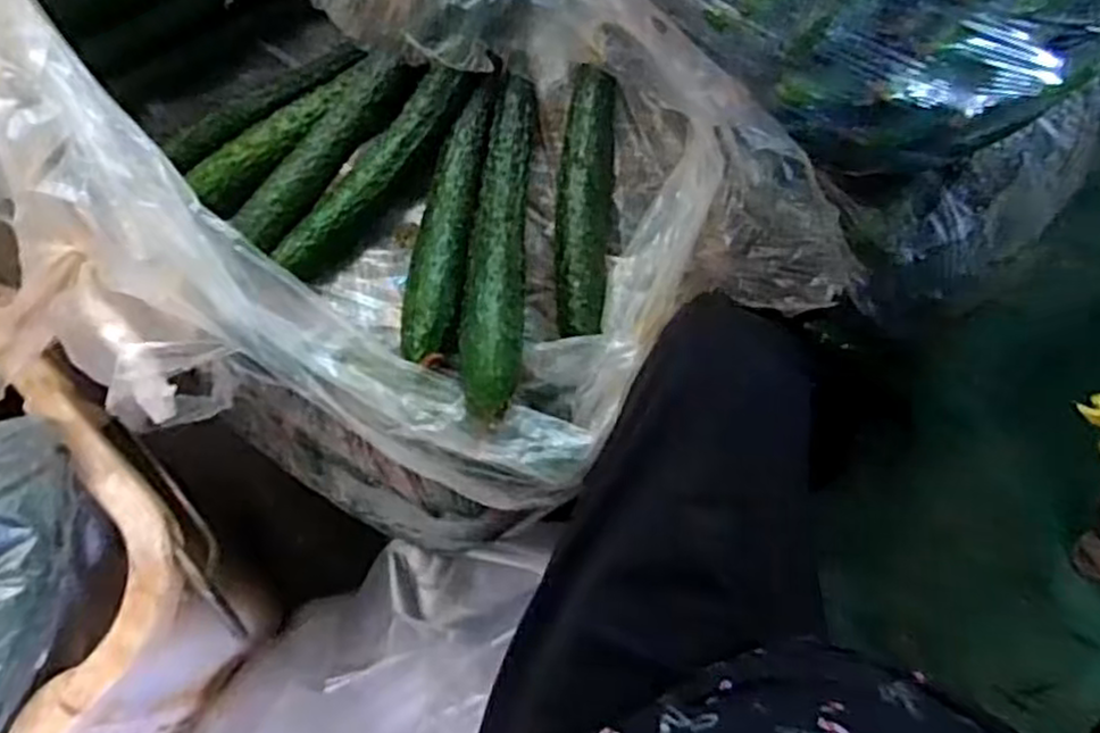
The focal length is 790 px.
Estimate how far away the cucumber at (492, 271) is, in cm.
54.6
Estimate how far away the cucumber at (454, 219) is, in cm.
55.4
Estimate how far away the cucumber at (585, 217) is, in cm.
59.1
